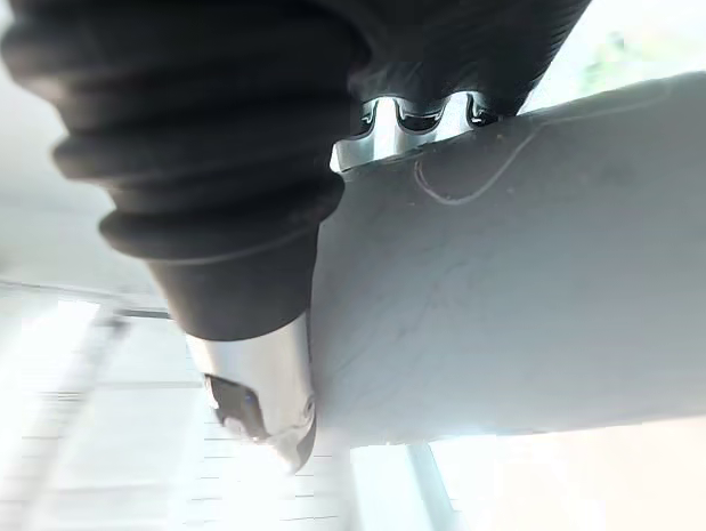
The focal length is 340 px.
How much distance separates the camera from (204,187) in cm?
5.0

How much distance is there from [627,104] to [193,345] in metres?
0.107

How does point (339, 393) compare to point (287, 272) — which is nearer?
point (287, 272)

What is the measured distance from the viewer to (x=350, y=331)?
0.276 feet

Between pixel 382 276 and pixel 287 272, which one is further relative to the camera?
pixel 382 276

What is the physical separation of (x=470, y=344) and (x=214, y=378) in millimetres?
57

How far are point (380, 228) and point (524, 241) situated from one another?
0.110 feet

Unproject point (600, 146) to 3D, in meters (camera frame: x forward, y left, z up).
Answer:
(0.079, -0.054, 0.026)

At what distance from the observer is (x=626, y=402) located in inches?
3.15

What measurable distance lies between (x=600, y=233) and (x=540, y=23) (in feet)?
0.147

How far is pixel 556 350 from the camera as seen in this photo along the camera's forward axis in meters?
0.078

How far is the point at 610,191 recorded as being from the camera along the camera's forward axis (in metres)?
0.078

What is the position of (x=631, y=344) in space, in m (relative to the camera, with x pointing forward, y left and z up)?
(0.077, -0.061, -0.017)

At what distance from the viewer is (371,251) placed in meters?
0.087

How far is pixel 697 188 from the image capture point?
0.073 m

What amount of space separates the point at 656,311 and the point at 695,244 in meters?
0.016

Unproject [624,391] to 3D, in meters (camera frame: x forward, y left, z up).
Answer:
(0.079, -0.061, -0.029)

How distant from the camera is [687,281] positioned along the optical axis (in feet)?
0.245

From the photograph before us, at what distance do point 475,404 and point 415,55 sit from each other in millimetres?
74

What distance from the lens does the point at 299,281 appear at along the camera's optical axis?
0.209ft
